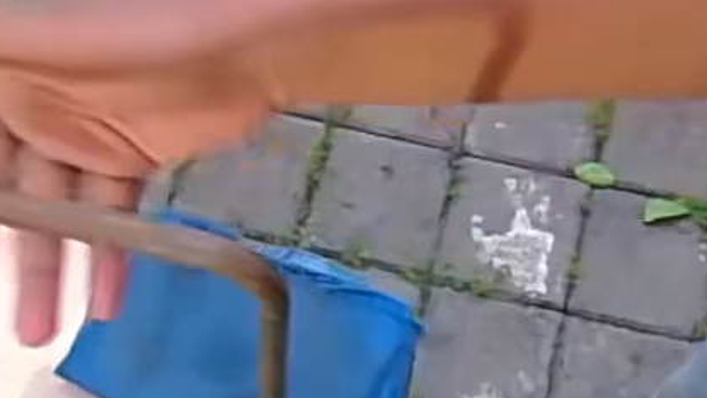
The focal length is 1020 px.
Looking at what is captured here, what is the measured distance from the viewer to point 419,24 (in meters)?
0.37

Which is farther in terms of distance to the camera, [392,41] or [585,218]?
[585,218]

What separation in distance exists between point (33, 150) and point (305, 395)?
1.283 ft

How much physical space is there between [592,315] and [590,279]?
55 millimetres

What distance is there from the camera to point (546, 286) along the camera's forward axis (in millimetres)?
1540

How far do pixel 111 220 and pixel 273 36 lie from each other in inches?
4.52

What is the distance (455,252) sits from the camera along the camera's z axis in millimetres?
1559

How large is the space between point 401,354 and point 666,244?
0.91 metres

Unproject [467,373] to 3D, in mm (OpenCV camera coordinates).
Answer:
(171, 259, 1512)

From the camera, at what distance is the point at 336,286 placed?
772 millimetres

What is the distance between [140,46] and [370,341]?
456mm

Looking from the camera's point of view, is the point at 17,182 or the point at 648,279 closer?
the point at 17,182

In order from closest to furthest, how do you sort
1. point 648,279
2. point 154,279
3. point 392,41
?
point 392,41 < point 154,279 < point 648,279

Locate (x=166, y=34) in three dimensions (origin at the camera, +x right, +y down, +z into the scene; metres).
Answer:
(-0.061, -0.054, 0.342)

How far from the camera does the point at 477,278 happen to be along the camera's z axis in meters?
1.55

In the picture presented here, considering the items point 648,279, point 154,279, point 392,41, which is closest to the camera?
point 392,41

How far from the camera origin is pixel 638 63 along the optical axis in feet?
1.36

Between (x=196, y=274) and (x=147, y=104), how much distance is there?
17.27 inches

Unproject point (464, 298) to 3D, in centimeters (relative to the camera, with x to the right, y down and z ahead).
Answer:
(16.9, 15.1, 154.3)

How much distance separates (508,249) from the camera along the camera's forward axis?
5.119ft

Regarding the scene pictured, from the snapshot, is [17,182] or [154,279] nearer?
[17,182]

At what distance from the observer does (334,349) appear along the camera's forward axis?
2.470 feet

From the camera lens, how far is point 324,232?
1587mm
